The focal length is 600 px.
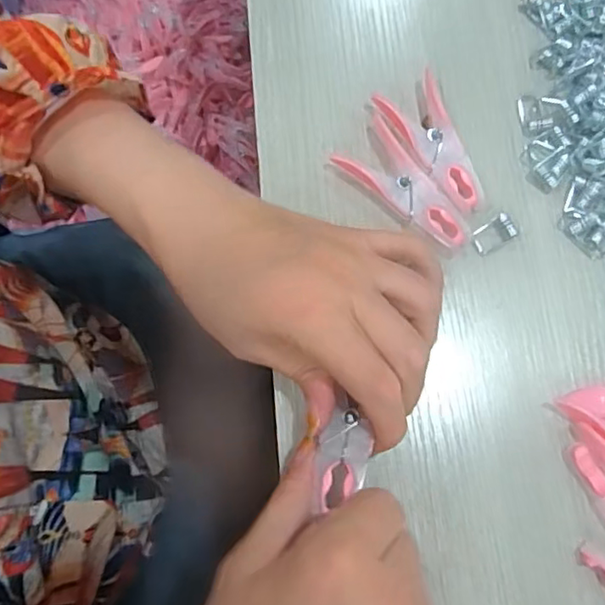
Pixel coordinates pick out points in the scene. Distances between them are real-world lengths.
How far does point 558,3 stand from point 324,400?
0.264 meters

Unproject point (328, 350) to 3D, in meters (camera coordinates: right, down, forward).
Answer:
(0.012, 0.018, 0.236)

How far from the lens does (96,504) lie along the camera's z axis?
34.5cm

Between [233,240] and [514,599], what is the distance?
7.76 inches

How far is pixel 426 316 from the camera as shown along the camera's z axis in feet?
0.826

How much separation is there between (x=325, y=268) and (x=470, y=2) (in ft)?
0.673

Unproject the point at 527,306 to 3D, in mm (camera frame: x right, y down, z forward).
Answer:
(114, 1, 293)

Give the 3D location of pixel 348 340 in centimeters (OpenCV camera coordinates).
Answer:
(1.9, 1.4, 23.5)

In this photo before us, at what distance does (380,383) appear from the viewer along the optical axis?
236 millimetres

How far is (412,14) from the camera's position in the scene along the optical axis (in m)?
0.338

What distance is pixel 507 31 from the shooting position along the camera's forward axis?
33.0cm

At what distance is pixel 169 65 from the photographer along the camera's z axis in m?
0.780

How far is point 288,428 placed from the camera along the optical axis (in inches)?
10.92

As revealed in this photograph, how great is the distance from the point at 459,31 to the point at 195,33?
56.6cm

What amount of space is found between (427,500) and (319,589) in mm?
96

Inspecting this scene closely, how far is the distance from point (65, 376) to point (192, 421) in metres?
0.180

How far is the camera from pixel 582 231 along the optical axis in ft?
0.971

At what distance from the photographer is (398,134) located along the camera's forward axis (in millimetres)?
303
